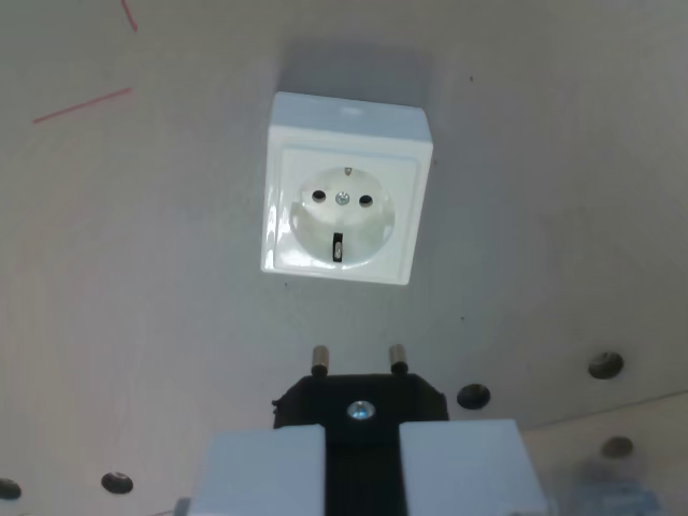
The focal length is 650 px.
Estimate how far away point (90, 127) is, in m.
0.28
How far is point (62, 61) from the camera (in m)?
0.27
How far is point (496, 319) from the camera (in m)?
0.33
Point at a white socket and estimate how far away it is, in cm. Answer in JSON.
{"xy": [347, 160], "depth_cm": 23.5}
